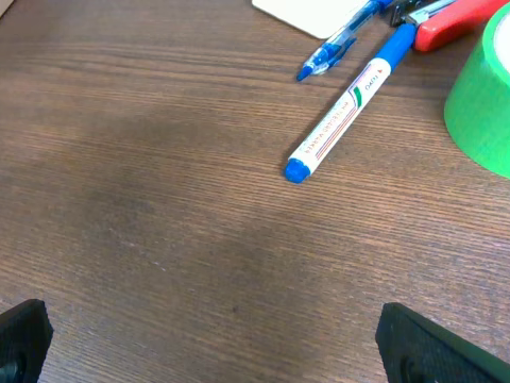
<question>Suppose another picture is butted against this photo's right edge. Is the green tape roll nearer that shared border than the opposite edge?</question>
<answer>Yes.</answer>
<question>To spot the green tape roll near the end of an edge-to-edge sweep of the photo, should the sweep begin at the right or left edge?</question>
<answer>Left.</answer>
